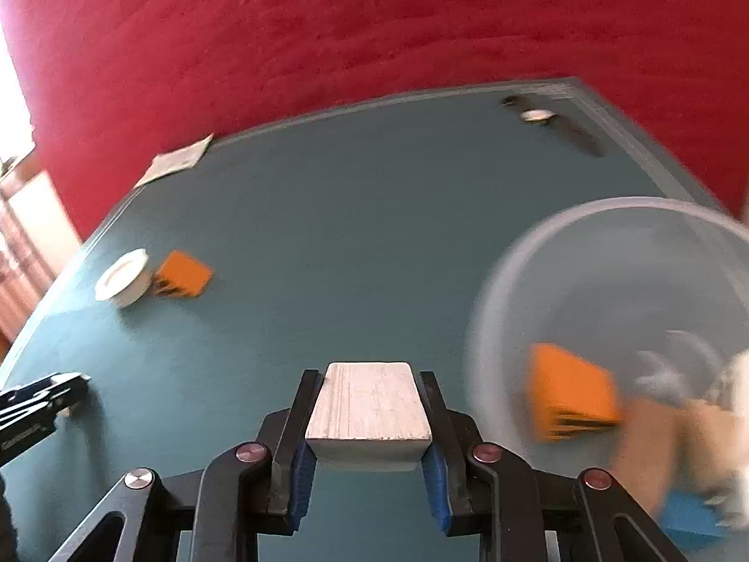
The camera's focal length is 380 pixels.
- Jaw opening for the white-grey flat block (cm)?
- About 3.2 cm, judging by the image.
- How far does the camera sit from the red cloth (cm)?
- That's 45.4 cm.
